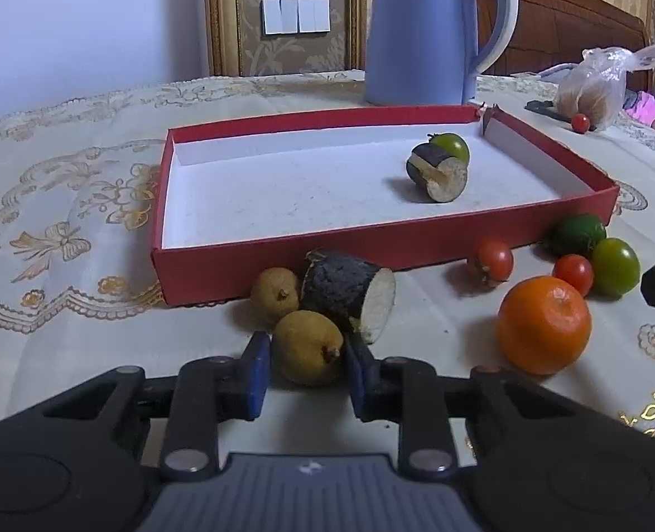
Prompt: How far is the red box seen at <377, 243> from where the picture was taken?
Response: Approx. 0.204 m.

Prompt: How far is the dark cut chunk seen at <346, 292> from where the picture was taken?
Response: Approx. 0.166 m.

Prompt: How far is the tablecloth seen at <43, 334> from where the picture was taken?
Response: Approx. 0.172 m.

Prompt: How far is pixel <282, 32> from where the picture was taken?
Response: Approx. 0.863 m.

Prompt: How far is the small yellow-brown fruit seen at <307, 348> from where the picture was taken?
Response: Approx. 0.144 m.

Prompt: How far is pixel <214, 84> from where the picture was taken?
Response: Approx. 0.618 m.

